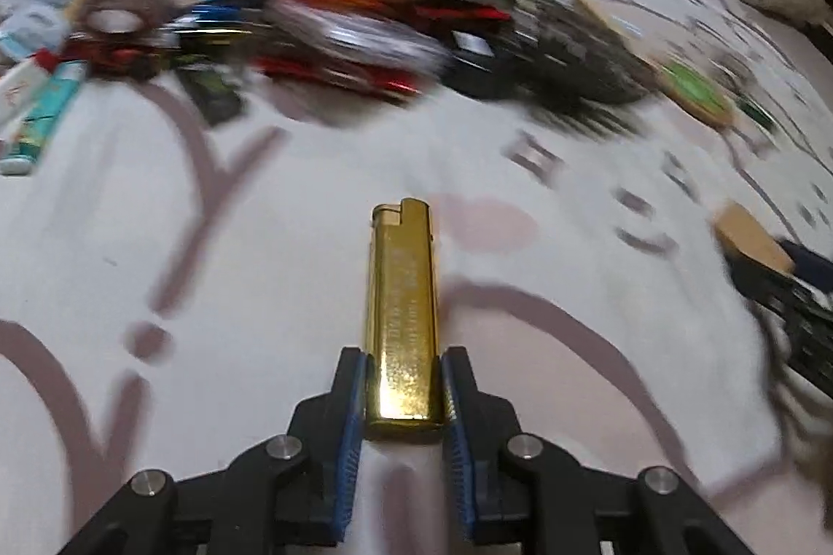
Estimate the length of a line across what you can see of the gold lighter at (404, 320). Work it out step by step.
True size: about 2.1 cm
Opposite edges: (364, 323), (437, 318)
Size in pixels = sqrt((437 - 364)^2 + (323 - 318)^2) = 73 px
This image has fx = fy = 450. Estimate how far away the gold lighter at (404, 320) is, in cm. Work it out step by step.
Distance = focal length * true size / size in pixels = 450 * 2.1 / 73 = 12.9 cm
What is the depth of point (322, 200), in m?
0.159
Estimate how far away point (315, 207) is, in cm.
15.6
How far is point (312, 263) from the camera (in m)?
0.143
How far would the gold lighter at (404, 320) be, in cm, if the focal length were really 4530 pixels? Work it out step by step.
Distance = focal length * true size / size in pixels = 4530 * 2.1 / 73 = 130.3 cm
